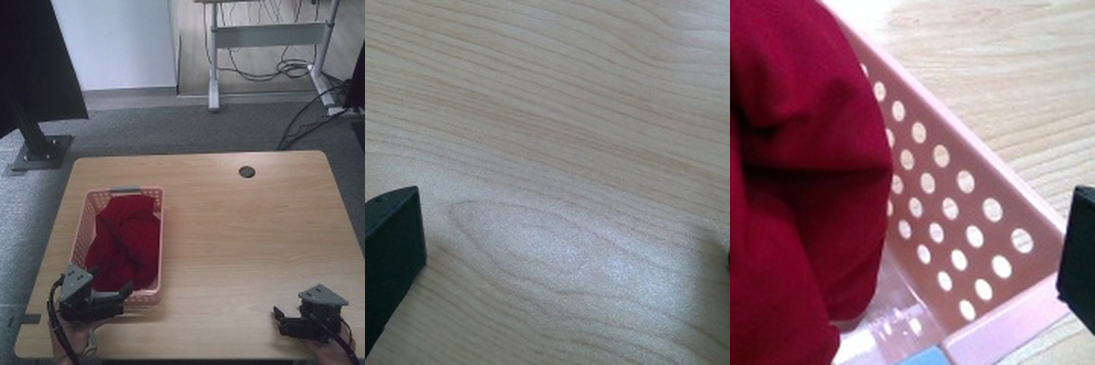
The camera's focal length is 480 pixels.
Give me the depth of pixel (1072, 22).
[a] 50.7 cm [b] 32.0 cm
a

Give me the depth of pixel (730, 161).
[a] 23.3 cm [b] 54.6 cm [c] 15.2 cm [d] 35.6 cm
c

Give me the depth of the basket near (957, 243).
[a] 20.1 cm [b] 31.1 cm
a

